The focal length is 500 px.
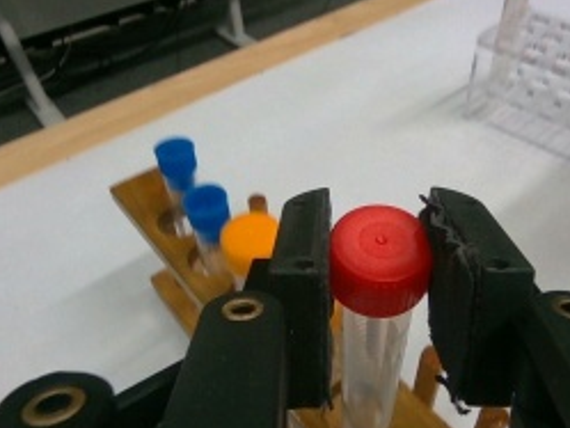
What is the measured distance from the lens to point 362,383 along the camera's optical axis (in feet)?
0.363

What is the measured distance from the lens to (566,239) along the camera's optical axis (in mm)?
307

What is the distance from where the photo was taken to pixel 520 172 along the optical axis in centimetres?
35.8

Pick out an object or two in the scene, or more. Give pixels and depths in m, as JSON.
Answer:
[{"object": "red-capped tube", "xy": [374, 319], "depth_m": 0.091}]

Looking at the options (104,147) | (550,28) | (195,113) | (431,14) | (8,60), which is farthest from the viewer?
(8,60)

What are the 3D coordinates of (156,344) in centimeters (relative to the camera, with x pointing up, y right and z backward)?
(-7.3, -7.1, -28.7)

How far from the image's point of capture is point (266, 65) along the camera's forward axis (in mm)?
560

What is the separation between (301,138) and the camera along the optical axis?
0.419 meters

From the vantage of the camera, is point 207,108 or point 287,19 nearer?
point 207,108

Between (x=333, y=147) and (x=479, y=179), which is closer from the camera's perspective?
(x=479, y=179)

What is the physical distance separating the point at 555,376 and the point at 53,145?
0.495 m

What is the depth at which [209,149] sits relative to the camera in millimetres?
419

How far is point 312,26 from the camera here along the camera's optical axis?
2.062 ft

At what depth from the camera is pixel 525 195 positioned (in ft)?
1.116

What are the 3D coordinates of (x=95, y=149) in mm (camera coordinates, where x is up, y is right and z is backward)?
(54, -159, -436)

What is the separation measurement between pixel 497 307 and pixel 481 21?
569 millimetres

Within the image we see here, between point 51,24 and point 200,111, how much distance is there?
1435 millimetres

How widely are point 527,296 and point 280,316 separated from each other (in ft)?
0.120
